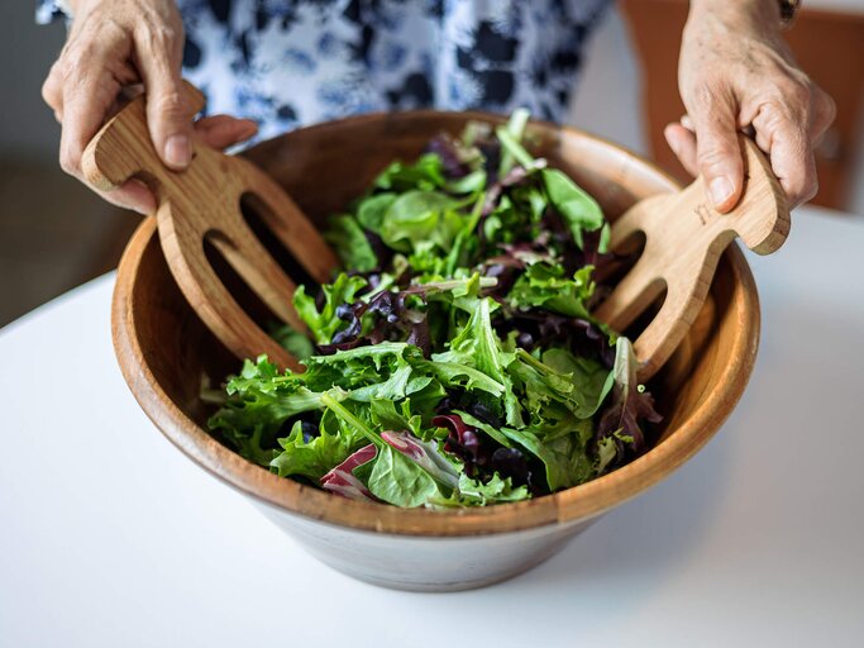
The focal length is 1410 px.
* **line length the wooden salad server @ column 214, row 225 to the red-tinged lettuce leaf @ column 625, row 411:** 228 mm.
